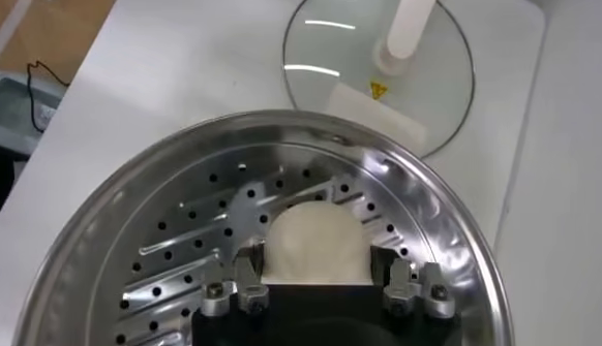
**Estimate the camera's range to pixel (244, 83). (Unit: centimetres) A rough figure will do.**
45

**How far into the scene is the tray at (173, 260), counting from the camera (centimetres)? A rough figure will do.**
26

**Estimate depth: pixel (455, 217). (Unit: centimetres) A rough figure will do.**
22

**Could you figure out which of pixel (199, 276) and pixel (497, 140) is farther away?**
pixel (497, 140)

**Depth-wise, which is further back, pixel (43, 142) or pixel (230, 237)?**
pixel (43, 142)

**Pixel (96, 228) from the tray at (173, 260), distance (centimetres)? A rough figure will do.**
7

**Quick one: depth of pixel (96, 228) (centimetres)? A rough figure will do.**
21

